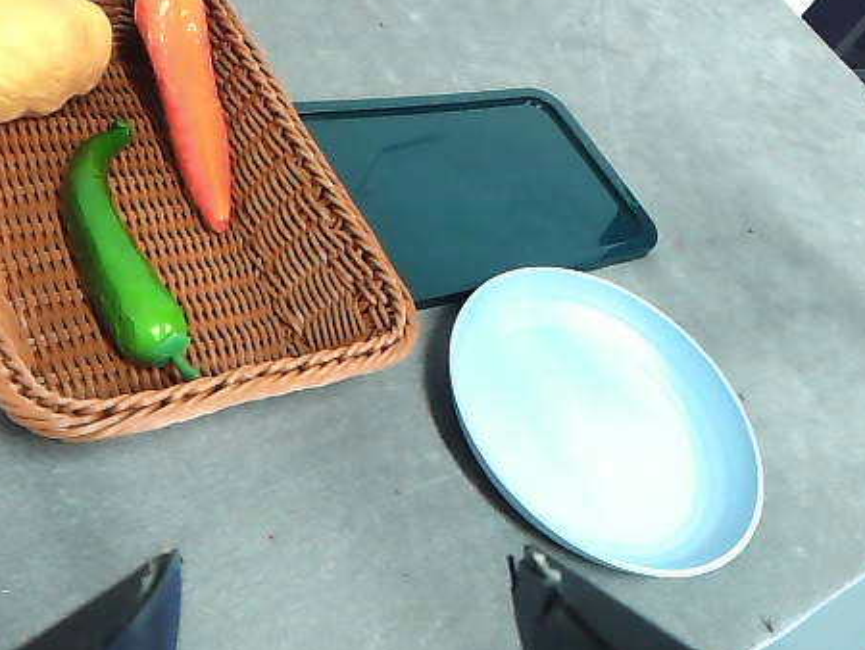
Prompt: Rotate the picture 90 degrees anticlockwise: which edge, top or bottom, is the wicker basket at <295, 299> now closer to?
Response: bottom

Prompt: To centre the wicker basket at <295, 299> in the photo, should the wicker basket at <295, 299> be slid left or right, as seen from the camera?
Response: right

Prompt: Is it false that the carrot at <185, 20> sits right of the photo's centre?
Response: yes

